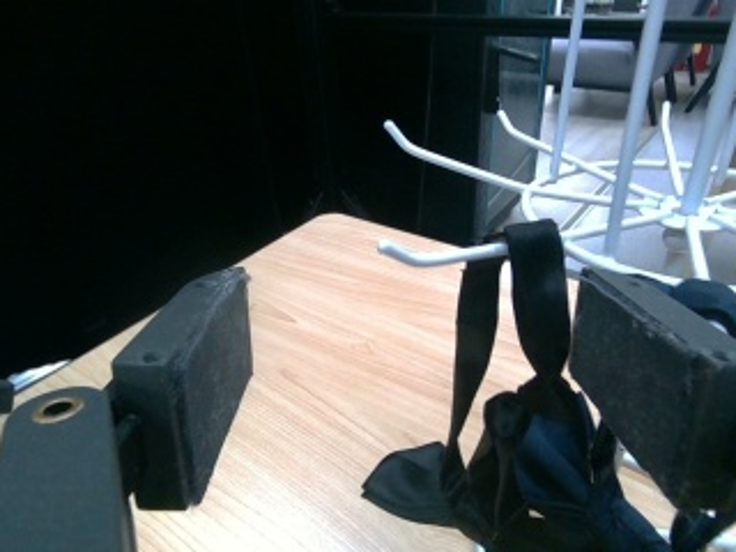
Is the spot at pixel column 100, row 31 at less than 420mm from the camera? no
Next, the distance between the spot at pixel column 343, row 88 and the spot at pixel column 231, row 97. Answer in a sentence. Between the spot at pixel column 343, row 88 and the spot at pixel column 231, row 97, the distance is 317mm.
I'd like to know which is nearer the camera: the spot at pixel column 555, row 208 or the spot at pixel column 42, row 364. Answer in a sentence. Depth-wise, of the spot at pixel column 555, row 208 and the spot at pixel column 42, row 364, the nearer is the spot at pixel column 42, row 364.
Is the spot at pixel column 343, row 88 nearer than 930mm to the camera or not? no
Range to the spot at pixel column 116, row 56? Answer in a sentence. Looking through the camera, the spot at pixel column 116, row 56 is about 988mm away.
